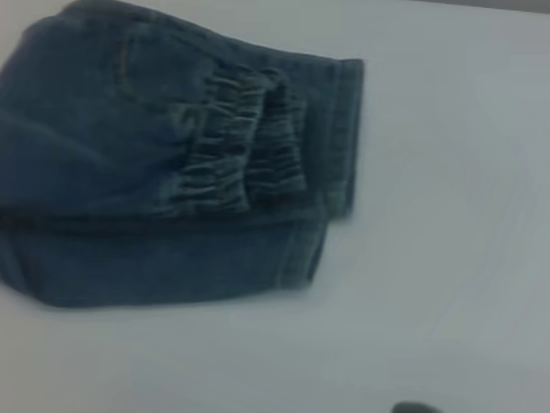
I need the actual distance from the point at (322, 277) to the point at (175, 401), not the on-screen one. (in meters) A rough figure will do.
0.13 m
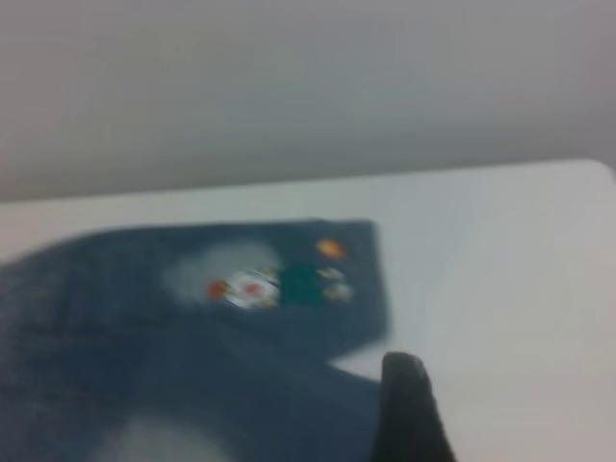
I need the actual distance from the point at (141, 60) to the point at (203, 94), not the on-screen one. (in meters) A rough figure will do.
0.09 m
